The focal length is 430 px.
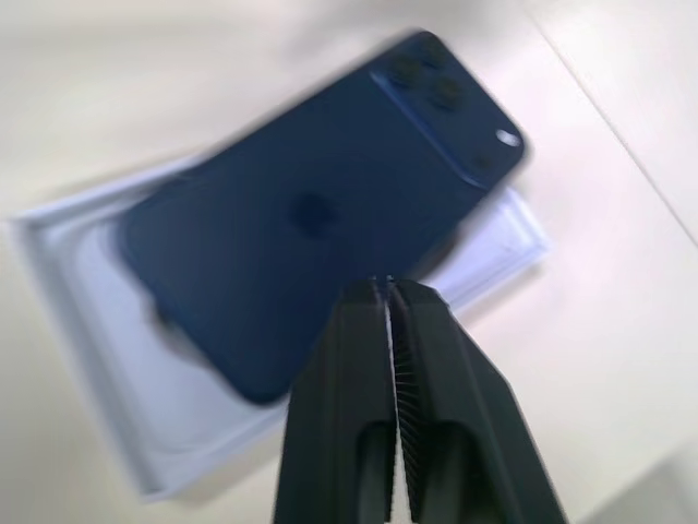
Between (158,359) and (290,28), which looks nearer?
(158,359)

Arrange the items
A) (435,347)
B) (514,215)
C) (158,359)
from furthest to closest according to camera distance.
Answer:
1. (514,215)
2. (158,359)
3. (435,347)

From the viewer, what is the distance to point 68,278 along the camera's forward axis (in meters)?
0.14

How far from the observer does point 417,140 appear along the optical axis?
0.534 ft

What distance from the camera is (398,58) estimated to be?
0.17 metres

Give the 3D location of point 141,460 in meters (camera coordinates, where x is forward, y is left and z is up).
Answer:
(0.124, 0.059, -0.058)

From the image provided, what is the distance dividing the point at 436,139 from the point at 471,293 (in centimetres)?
6.1

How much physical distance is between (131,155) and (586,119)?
0.724ft

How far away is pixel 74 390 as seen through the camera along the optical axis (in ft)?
0.41

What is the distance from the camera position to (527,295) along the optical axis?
0.568 ft

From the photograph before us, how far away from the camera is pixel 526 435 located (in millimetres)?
59

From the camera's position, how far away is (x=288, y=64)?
0.19m

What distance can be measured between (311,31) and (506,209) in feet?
0.40

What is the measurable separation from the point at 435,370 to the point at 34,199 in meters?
0.14

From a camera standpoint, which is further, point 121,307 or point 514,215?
point 514,215

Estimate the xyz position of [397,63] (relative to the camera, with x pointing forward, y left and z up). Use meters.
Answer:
(0.168, -0.021, 0.078)

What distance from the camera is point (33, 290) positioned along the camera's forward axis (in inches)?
5.17

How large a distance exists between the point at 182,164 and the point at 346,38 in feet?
0.34

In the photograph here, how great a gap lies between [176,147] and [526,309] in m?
0.15

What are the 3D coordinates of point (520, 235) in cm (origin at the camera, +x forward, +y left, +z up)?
(18.5, -7.7, 1.1)

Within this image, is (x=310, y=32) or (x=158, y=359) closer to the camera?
(x=158, y=359)

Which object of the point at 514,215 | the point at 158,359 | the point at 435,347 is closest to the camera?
the point at 435,347

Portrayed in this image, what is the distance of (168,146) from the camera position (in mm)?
159
